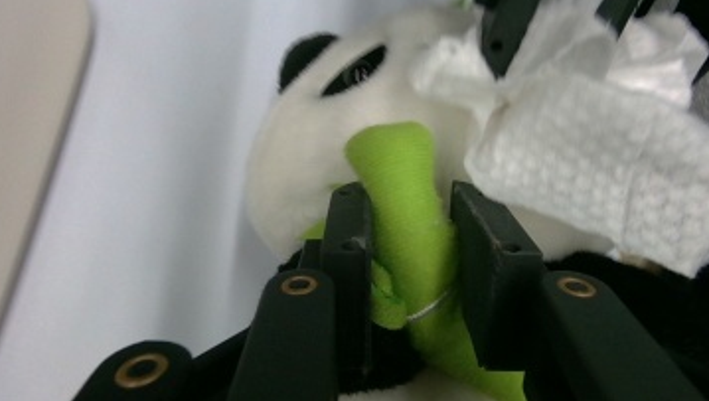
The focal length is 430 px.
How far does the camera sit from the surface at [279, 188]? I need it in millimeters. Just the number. 124
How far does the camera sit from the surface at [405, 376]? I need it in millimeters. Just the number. 94
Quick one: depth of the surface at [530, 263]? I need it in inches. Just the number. 2.8
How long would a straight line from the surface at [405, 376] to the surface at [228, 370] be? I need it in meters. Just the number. 0.042
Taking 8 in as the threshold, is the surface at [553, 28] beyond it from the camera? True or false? False
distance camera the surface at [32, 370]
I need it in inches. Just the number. 8.0
